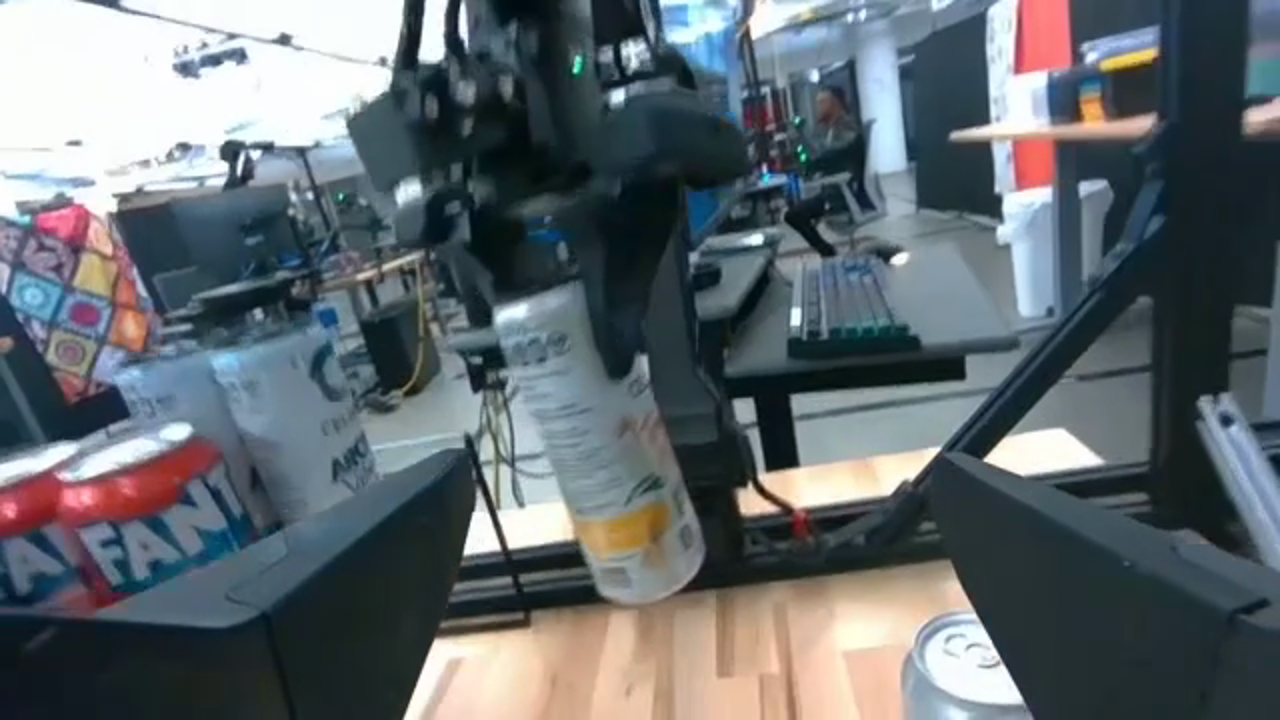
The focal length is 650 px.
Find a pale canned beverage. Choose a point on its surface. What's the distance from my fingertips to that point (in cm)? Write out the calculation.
Where the fingertips would meet: pixel (705, 479), depth ≈ 11.0 cm
Pale canned beverage: pixel (591, 451), depth ≈ 28.4 cm
Forward = object depth - fingertip depth = 28.4 - 11.0 = 17.4 cm
Right of the fingertips ≈ -3.4 cm
Down from the fingertips ≈ 1.8 cm
Straight-line distance = √(forward² + right² + down²) = √(17.4² + (-3.4)² + 1.8²) = 17.8 cm
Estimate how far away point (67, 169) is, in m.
4.35
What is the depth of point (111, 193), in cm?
448.6
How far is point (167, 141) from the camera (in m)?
4.48
